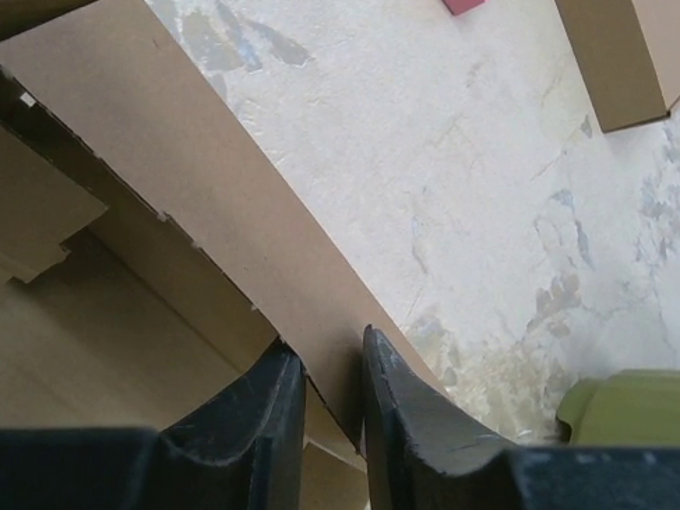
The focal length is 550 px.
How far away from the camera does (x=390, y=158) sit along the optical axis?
0.302m

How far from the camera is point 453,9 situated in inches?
13.31

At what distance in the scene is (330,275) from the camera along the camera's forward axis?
14.5 centimetres

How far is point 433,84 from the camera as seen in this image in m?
0.328

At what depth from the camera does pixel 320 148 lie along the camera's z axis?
0.898 feet

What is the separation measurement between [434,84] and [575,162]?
156 millimetres

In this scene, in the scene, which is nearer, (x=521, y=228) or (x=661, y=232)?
(x=521, y=228)

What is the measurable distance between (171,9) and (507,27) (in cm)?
24.2

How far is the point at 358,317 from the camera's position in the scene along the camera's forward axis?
0.148 metres

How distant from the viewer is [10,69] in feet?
0.325

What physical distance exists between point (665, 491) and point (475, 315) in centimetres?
31.1

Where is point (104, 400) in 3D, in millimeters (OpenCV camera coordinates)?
(-85, 52, 195)

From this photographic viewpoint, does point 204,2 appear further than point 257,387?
Yes

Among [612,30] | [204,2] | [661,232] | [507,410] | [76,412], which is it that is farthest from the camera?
[661,232]

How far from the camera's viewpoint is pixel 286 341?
12.4 centimetres

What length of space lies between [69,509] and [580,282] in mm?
427

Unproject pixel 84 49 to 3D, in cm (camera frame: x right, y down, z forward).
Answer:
(-5.2, -4.2, 11.2)

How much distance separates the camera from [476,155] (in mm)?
348

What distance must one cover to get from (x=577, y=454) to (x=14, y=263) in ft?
0.516

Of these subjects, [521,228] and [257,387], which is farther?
[521,228]

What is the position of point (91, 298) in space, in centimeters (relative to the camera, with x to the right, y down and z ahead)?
(-8.8, 1.5, 19.3)

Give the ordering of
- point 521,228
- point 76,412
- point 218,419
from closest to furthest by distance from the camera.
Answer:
point 218,419 < point 76,412 < point 521,228
